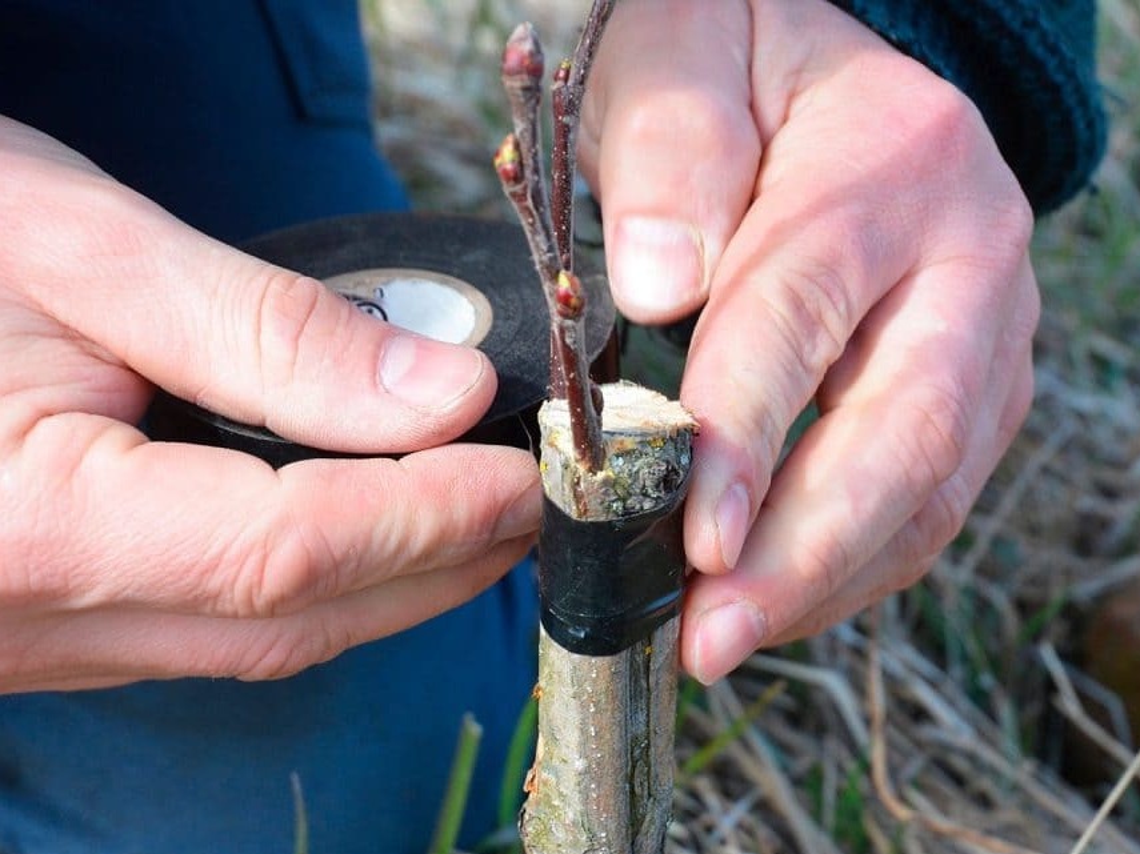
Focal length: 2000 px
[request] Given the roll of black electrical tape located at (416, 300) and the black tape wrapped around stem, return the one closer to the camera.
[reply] the black tape wrapped around stem
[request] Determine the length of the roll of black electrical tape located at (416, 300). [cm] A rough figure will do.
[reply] 8cm
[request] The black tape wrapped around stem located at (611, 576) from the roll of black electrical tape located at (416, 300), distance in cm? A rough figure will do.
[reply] 9cm
